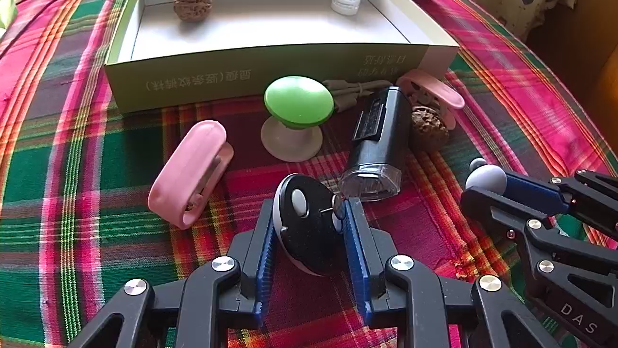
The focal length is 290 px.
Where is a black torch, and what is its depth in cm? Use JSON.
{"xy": [376, 151], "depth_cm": 13.1}
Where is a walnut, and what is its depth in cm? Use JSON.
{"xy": [192, 3], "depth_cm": 20.1}
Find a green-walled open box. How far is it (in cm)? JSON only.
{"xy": [262, 75], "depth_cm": 16.3}
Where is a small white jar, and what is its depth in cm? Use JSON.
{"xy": [346, 1], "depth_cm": 25.7}
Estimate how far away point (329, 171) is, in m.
0.151
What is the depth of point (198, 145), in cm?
11.8
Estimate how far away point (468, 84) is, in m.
0.235
